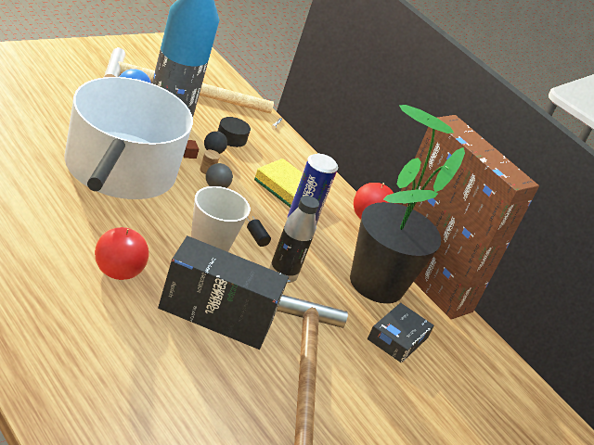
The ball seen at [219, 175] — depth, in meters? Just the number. 1.77
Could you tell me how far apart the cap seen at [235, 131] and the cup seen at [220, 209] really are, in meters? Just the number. 0.29
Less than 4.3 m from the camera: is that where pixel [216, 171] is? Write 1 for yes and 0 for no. 1
